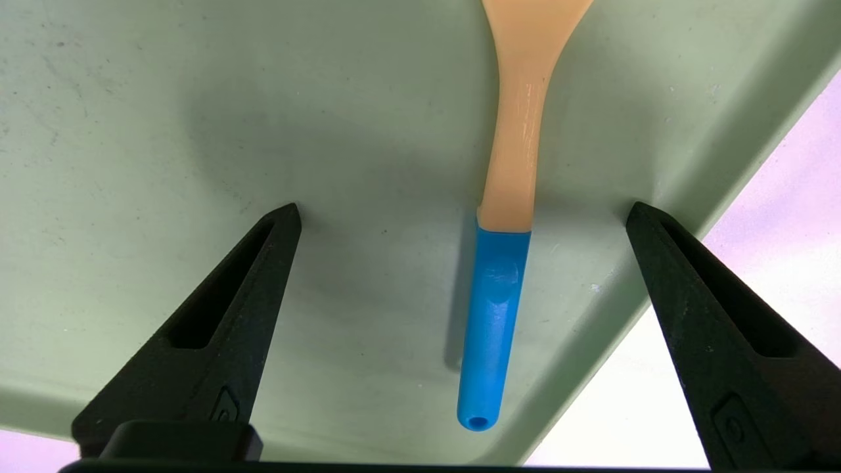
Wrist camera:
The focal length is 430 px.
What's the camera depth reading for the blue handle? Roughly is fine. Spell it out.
eleven centimetres

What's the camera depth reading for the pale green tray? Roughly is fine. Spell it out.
eleven centimetres

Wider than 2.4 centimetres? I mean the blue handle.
nope

